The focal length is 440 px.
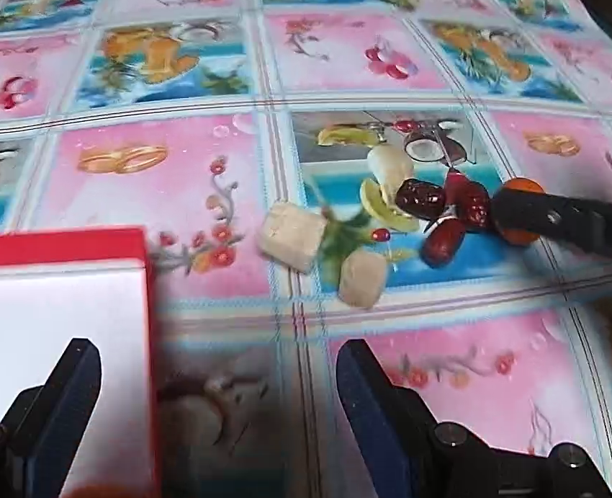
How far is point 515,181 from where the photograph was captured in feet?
0.680

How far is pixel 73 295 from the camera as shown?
17.6cm

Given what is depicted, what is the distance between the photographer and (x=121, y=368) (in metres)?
0.161

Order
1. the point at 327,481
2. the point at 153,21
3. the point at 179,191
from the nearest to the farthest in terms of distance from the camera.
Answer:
the point at 327,481, the point at 179,191, the point at 153,21

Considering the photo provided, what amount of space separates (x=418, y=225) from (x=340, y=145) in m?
0.067

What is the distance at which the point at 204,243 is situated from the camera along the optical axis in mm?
206

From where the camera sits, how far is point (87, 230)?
16.8 centimetres

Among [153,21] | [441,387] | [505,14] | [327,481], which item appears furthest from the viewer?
[505,14]

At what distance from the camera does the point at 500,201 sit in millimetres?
198

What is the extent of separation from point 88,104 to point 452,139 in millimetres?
241

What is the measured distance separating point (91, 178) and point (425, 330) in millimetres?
191

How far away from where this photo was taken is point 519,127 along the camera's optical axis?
281 mm

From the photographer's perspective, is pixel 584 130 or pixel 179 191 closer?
pixel 179 191

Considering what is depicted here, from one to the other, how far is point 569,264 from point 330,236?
138mm

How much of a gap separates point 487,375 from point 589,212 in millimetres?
84

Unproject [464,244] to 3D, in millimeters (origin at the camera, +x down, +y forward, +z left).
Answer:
(-2, 219, -82)

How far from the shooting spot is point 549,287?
8.19 inches

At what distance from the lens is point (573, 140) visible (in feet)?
0.929

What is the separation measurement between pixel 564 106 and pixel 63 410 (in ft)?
1.260

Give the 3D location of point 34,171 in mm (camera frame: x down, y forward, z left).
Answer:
(-45, 224, 159)

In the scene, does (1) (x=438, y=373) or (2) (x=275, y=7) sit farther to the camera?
(2) (x=275, y=7)

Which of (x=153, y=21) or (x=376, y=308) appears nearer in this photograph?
(x=376, y=308)

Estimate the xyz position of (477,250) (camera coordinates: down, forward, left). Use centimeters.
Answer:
(0.1, 21.7, -8.9)
